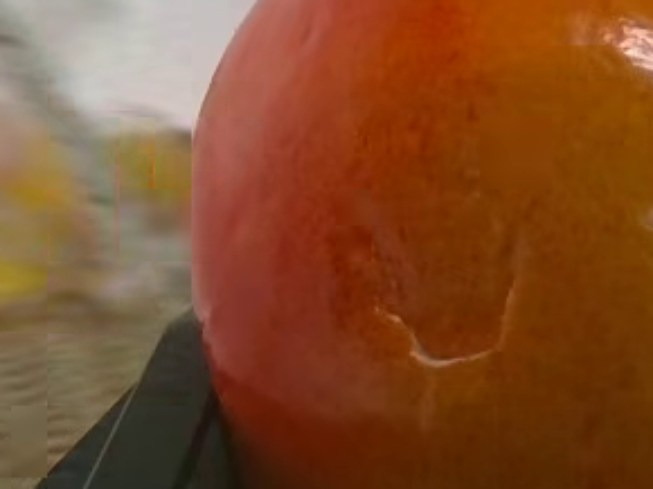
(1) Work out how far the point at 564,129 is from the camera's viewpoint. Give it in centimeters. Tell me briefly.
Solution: Looks like 5.8 centimeters.
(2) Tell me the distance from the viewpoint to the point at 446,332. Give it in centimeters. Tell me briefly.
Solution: Depth: 6.1 centimeters.
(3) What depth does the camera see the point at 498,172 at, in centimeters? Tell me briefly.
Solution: Maybe 5.9 centimeters.
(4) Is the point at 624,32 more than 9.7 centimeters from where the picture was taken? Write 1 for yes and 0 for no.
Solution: 0
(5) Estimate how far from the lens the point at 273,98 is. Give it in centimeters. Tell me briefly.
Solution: It's about 6.8 centimeters away.
